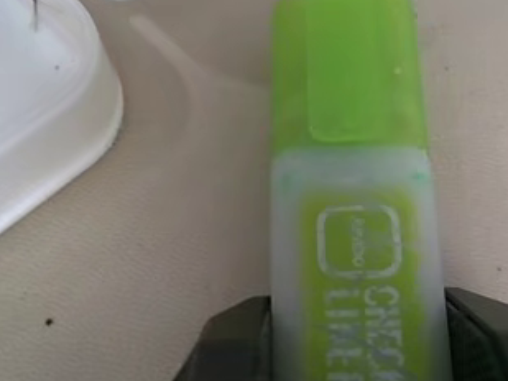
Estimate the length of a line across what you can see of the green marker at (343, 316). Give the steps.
Real size ≈ 2.2 cm
Edges: (275, 316), (446, 316)
Size in the image = 446 − 275 = 171 px
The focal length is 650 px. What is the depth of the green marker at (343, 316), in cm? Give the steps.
Depth = focal length × real size / size in the image = 650 × 2.2 / 171 = 8.4 cm
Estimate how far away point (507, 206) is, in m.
0.110
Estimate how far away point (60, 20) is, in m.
0.109
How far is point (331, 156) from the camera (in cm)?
9.1
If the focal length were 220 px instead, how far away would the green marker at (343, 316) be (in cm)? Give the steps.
Depth = focal length × real size / size in the image = 220 × 2.2 / 171 = 2.8 cm
